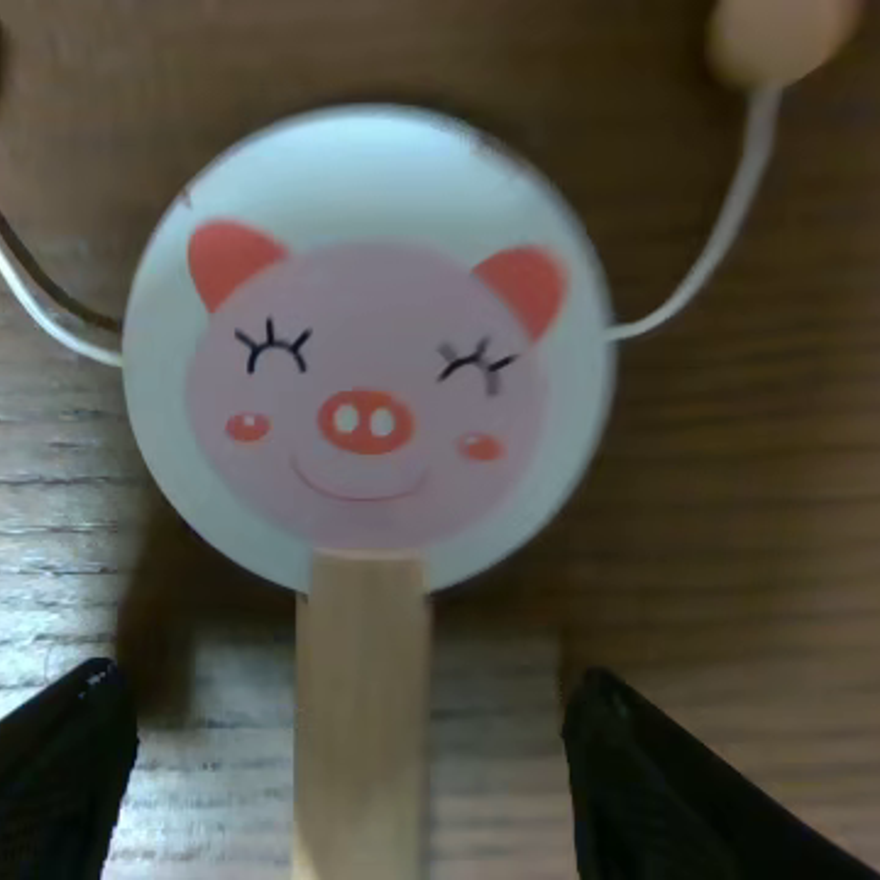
<question>how much up/down does the arm need to go, in the gripper frame, to face the wooden stick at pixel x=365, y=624 straight on</question>
<answer>up: 0.017 m</answer>
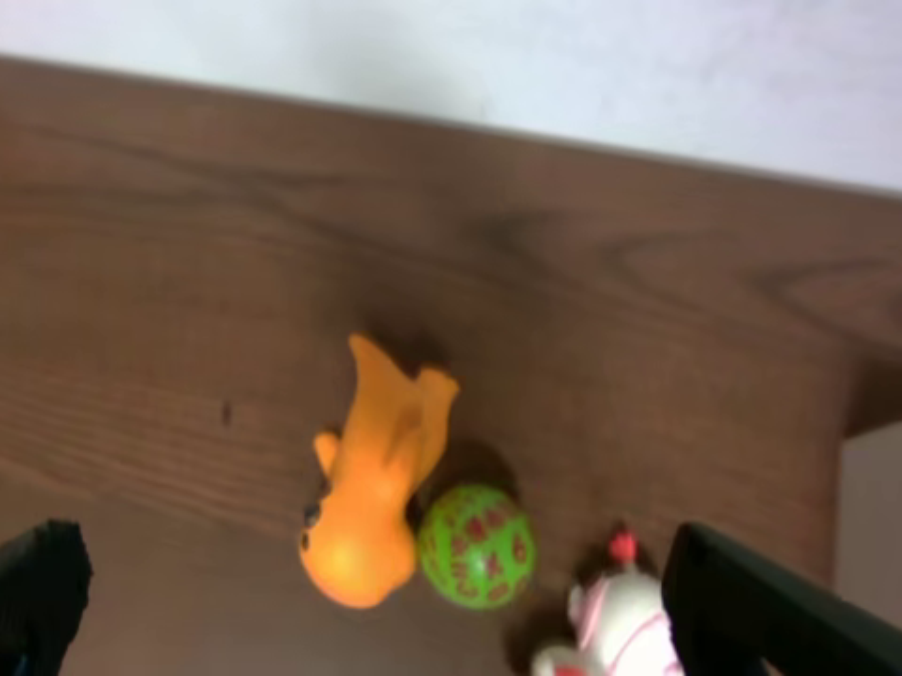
<question>how much up/down does the arm need to go, in the gripper frame, to face the pink-and-white toy at pixel x=617, y=611 straight on</question>
<answer>down: 0.203 m</answer>
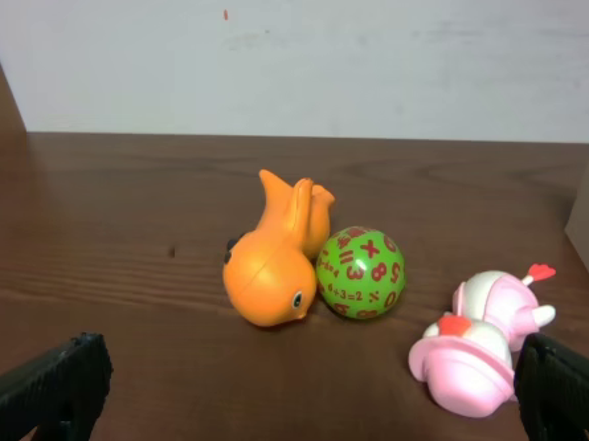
<question>how much up/down does the arm need to go, in the gripper frame, to face the pink-and-white toy at pixel x=458, y=360 straight on</question>
<answer>down: 0.115 m</answer>
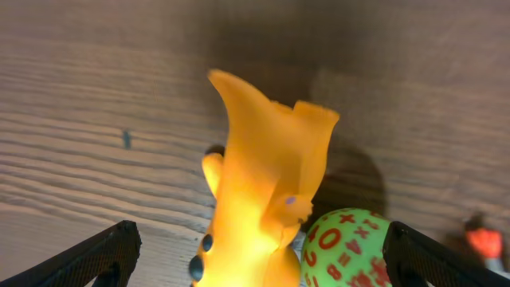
<question>how much up/down does the arm need to go, in the gripper frame, to face the green ball straight on</question>
<answer>down: 0.046 m</answer>
